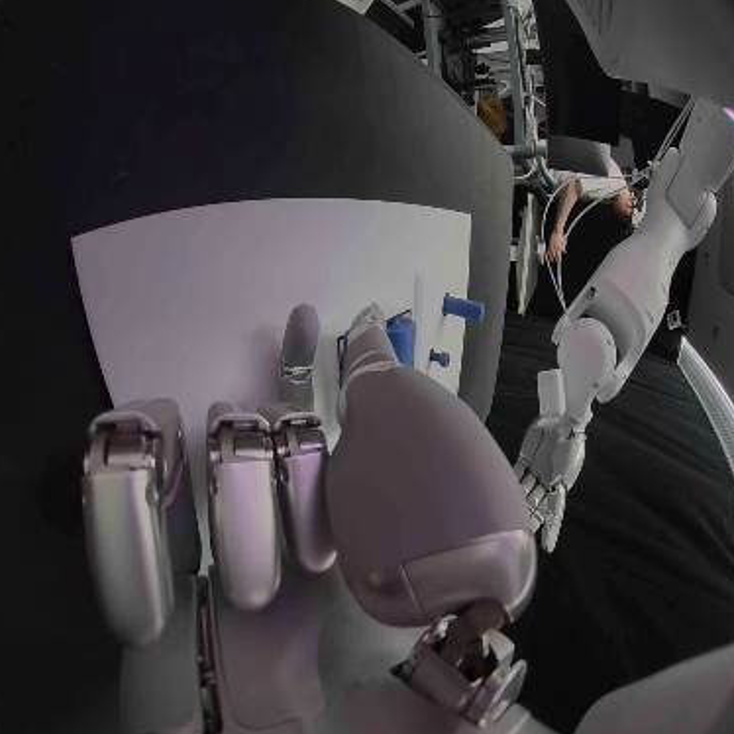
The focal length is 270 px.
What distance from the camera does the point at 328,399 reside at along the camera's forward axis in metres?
0.18

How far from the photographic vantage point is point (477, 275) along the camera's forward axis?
400 mm

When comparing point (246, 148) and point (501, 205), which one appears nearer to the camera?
point (246, 148)

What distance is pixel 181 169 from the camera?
83 mm

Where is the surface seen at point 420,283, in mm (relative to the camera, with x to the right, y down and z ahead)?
(52, -63, 245)

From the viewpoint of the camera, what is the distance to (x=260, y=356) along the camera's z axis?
0.430 ft

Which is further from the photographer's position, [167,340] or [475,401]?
[475,401]

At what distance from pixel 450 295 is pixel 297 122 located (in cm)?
23.2

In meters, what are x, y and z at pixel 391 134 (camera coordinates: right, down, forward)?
(0.022, -0.148, 0.182)

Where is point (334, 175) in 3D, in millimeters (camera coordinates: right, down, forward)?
(-18, -95, 148)

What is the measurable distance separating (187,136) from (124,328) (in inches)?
2.82

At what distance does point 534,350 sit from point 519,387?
1.404 feet

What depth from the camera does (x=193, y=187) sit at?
8.9 cm

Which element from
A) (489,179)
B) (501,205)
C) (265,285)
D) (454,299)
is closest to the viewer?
(265,285)

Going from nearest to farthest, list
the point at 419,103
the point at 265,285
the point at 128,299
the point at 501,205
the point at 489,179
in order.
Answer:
the point at 128,299
the point at 265,285
the point at 419,103
the point at 489,179
the point at 501,205

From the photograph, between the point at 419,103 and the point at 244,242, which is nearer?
the point at 244,242

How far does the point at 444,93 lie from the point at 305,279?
26.1cm

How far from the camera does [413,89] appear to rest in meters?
0.19

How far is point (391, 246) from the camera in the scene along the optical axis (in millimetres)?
201

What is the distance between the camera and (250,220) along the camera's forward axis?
11.3 cm

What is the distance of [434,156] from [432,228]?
64mm

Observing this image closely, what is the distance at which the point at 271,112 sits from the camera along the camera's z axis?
108 millimetres

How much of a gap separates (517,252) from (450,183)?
128.3 cm
